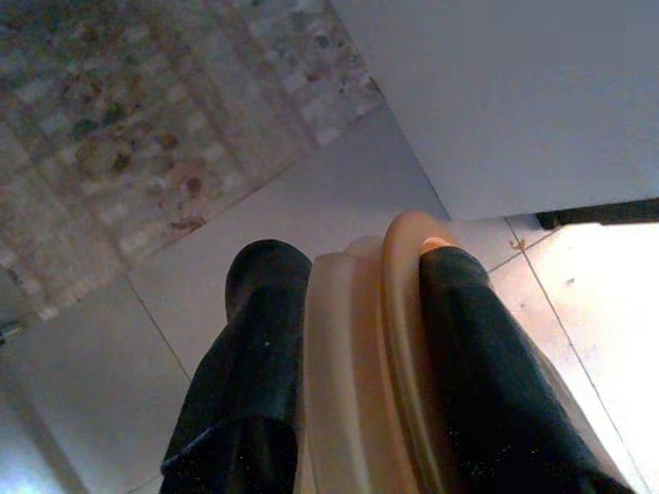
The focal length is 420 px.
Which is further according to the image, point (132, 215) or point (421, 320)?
point (132, 215)

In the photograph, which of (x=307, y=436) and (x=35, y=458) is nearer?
(x=307, y=436)

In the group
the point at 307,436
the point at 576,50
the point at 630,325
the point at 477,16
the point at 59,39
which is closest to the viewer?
the point at 307,436

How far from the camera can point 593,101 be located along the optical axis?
0.322 m

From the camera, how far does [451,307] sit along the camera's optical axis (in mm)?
69

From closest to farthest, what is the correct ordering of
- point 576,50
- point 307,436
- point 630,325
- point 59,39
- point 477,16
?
point 307,436 < point 576,50 < point 477,16 < point 59,39 < point 630,325

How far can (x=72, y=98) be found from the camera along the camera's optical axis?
632 mm

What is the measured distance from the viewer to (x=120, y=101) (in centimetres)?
64.2

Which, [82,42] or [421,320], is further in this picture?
[82,42]

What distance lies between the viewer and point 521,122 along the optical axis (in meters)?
0.410

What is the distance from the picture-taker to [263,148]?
0.673 meters

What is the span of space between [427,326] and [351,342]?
0.044 ft

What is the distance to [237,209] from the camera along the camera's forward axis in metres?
0.670

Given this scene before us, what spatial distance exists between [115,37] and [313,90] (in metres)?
0.314

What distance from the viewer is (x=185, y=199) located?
2.164ft

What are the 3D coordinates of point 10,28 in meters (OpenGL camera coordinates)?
(-0.479, 0.324, -0.614)

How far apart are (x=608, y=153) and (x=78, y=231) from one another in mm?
689

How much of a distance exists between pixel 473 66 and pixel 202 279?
48.9 centimetres

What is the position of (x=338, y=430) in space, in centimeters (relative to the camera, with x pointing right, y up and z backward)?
(0.1, -2.7, -6.2)

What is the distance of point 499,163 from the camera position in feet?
1.590

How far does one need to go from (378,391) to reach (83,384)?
726 mm

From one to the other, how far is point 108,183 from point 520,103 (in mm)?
584

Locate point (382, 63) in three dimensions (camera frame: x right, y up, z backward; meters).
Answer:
(0.074, 0.277, -0.627)
